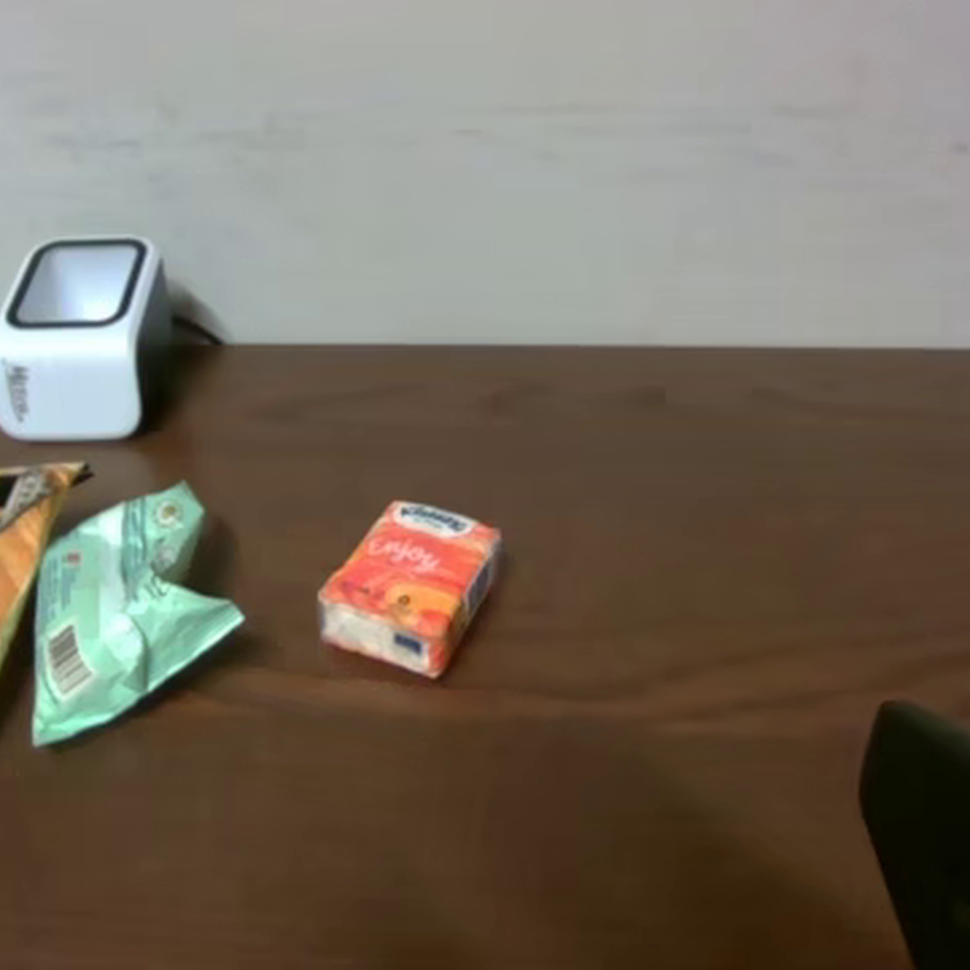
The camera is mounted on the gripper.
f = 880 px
jaw tip to the small green tissue pack distance (m) = 0.24
jaw tip to the orange carton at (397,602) distance (m) = 0.24
the barcode L/R of the gripper = left
fingertip approach distance the barcode (m) = 0.18
